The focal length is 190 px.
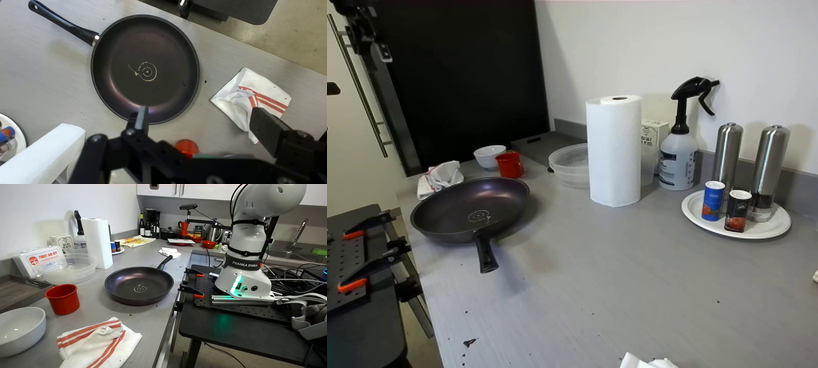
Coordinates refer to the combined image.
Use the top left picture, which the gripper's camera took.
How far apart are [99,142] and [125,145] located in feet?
0.05

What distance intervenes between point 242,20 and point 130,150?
45.8cm

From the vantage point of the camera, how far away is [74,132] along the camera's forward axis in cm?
66.1

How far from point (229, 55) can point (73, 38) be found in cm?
47.6

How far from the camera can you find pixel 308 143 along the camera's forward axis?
0.11 m

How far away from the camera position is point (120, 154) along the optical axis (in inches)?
4.34

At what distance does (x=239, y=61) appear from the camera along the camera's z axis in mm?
524

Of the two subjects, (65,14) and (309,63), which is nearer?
(65,14)

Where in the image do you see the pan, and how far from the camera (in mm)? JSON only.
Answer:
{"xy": [145, 66], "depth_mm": 575}

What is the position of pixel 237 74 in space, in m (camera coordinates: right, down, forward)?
(0.209, -0.052, 0.535)

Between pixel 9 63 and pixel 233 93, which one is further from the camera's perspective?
pixel 9 63

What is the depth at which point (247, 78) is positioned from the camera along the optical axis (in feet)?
1.70

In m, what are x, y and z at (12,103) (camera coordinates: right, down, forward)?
(-0.579, 0.042, 0.718)

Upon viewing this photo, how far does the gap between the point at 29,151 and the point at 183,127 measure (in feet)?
1.49

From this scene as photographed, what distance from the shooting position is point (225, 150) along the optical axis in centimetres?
61.7

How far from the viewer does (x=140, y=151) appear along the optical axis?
0.10m

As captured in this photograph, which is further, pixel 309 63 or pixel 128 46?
pixel 309 63

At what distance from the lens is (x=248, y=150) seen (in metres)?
0.60
